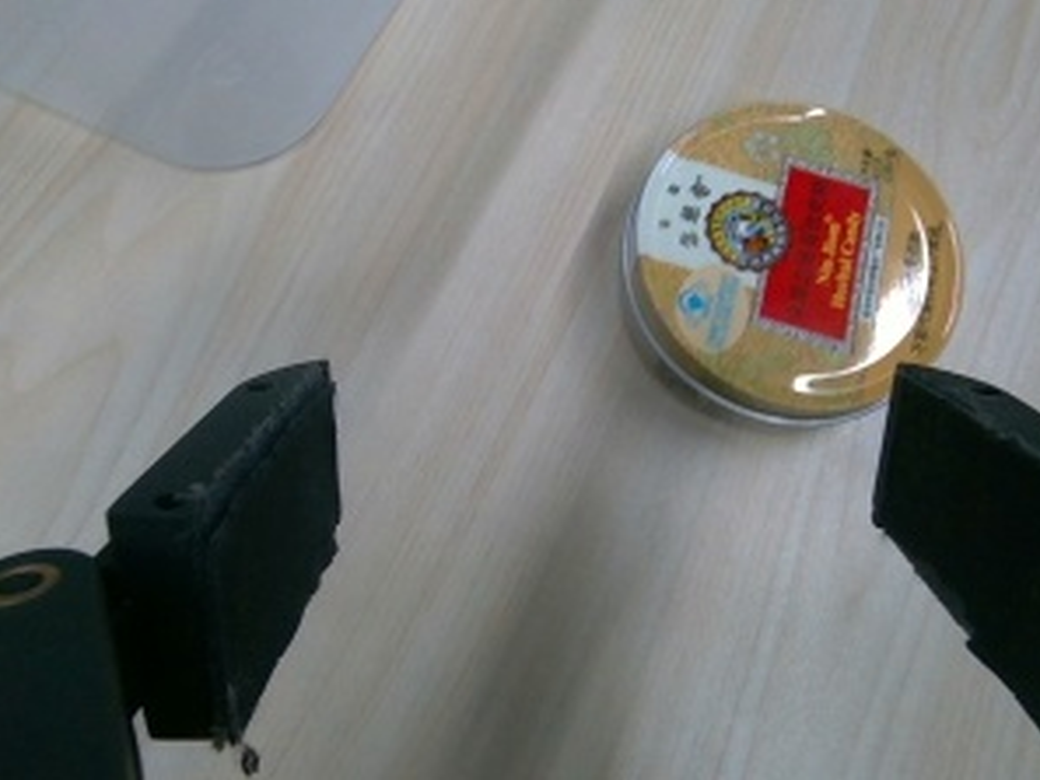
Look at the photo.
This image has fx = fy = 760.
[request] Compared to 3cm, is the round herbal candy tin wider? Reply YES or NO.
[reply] YES
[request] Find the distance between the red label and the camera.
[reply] 15.4cm
